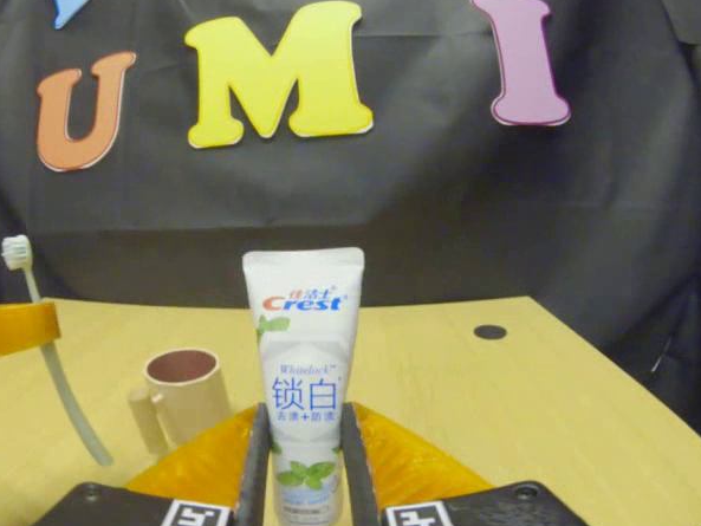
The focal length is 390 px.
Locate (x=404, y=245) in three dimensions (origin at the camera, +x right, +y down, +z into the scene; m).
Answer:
(0.098, -0.035, 0.673)

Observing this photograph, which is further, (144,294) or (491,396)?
(144,294)

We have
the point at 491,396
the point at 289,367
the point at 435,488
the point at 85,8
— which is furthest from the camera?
the point at 85,8

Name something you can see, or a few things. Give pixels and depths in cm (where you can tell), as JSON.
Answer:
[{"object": "toothbrush", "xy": [66, 394]}, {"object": "toothpaste", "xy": [306, 371], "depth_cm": 12.1}, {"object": "desktop", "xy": [499, 407], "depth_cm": 39.1}, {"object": "cup", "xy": [182, 390], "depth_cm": 29.7}]

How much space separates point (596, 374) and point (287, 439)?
47.7cm

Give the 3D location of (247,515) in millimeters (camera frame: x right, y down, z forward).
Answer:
(-23, 71, 69)

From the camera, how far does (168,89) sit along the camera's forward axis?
62.7 centimetres

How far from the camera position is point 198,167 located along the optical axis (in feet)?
2.15

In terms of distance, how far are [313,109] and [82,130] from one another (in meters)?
0.55

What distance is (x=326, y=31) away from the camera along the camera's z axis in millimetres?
575

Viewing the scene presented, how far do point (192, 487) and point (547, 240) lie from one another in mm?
720

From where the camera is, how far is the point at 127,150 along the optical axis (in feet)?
2.14

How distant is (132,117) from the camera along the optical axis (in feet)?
2.10

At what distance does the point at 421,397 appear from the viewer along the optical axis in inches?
16.87

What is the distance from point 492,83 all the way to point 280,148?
40.4 centimetres

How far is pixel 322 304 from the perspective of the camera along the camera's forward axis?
0.389 ft

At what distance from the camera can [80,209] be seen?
679 millimetres

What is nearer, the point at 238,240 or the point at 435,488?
the point at 435,488
